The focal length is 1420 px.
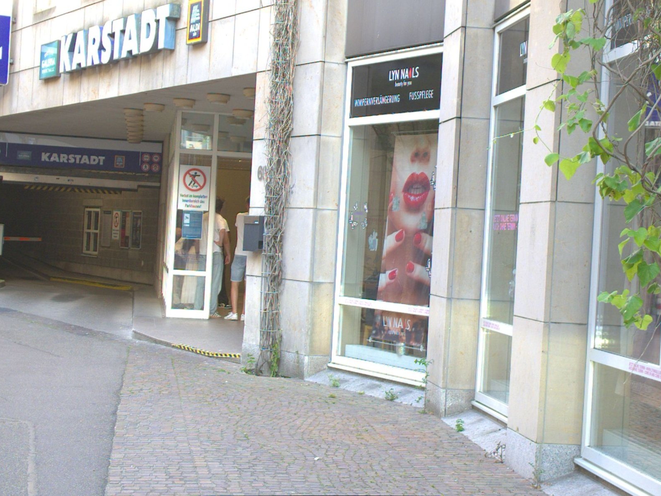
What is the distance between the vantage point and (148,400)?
12284 millimetres

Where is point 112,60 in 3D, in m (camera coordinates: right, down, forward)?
(-3.05, -2.60, 19.76)

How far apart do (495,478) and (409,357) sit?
447 cm

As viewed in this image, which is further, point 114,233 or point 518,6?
point 114,233

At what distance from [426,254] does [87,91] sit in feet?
30.4

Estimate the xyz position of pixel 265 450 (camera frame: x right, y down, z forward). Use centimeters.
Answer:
(-45, 139, 976)

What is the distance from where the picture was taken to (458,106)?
1212cm

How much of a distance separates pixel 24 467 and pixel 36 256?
31.2 m

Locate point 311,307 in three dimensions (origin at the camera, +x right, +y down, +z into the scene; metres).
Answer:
(-0.19, 0.61, 14.59)

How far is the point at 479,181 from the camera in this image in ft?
38.4

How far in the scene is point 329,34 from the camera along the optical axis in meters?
14.5

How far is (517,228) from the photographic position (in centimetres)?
1156

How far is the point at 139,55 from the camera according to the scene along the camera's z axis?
18.9 meters

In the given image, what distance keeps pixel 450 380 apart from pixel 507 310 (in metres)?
0.75

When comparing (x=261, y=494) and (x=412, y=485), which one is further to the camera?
(x=412, y=485)

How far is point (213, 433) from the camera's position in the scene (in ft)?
34.4

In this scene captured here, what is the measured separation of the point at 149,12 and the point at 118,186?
1021 cm

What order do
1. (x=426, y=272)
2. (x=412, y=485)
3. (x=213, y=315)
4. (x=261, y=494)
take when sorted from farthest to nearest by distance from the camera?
(x=213, y=315), (x=426, y=272), (x=412, y=485), (x=261, y=494)

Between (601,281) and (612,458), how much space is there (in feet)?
3.52

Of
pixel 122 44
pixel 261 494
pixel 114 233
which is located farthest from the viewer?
pixel 114 233

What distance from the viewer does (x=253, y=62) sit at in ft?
52.7

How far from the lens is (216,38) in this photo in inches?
667

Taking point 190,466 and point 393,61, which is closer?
point 190,466
